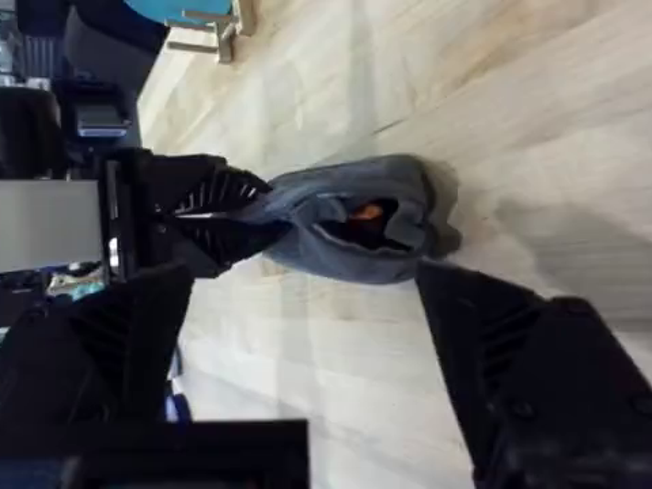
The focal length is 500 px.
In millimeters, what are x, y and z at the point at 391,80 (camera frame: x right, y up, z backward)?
(44, 110, -335)

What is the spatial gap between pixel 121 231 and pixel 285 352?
0.807ft

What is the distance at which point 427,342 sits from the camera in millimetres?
332

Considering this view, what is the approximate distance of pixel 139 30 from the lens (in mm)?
1527

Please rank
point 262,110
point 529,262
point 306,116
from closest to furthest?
point 529,262 < point 306,116 < point 262,110

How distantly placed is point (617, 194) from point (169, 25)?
1.625 feet

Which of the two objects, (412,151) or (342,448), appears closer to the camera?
(412,151)

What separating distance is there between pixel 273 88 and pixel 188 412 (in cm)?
65.9

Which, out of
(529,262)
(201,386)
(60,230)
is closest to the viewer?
(529,262)

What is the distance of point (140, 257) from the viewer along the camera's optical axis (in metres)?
0.343

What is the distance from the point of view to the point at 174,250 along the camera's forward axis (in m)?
0.345

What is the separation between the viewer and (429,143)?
310 mm

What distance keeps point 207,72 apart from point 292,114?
0.249 meters

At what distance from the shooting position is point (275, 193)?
314 mm

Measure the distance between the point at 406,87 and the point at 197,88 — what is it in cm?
44.6

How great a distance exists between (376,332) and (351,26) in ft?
0.754

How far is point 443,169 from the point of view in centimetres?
30.3

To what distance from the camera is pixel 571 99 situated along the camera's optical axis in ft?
0.758

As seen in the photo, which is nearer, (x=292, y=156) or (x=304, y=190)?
(x=304, y=190)

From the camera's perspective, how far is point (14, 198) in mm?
291

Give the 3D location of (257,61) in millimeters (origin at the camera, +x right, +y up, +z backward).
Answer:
(-72, 190, -511)

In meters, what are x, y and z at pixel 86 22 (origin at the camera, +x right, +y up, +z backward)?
(-0.706, 0.655, -1.417)
